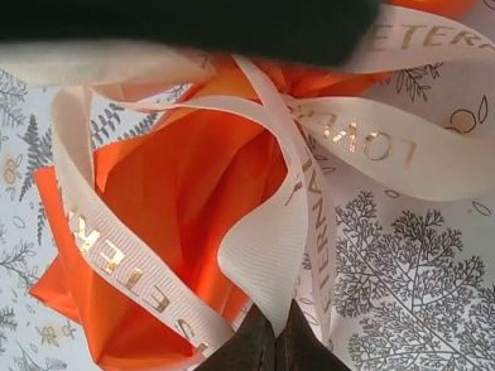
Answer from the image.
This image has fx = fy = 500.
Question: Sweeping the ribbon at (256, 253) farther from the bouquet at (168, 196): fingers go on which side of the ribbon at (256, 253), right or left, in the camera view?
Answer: Left

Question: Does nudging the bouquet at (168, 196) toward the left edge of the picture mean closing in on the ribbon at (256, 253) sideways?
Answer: No

